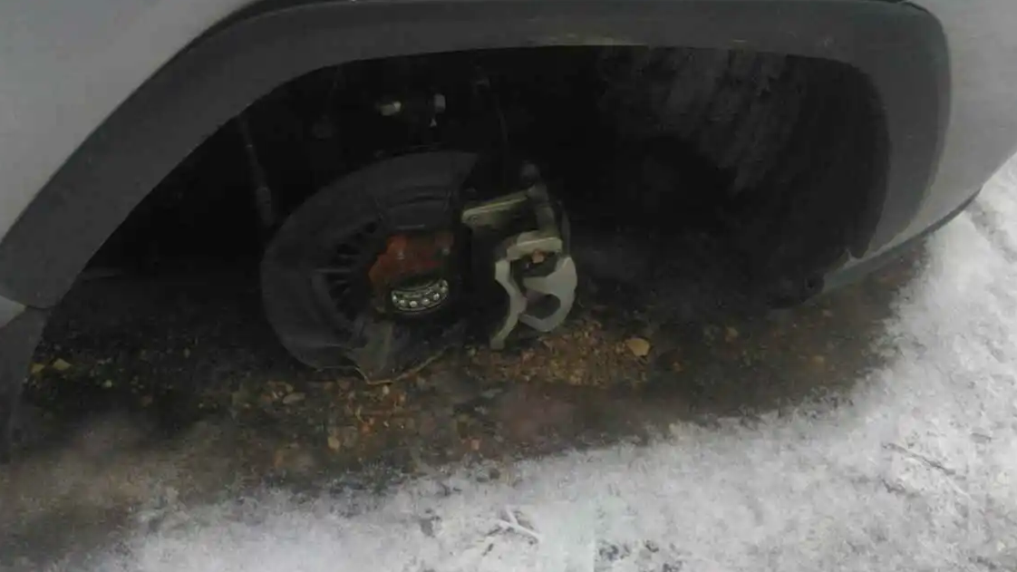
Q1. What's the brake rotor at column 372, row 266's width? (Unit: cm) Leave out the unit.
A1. 30.1

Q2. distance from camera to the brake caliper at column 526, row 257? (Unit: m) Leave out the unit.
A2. 1.803

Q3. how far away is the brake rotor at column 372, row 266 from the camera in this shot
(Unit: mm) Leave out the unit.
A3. 1763

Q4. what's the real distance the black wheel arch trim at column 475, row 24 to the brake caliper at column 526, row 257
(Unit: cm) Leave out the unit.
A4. 48.3

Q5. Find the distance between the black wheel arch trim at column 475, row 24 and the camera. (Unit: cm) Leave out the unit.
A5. 140.1

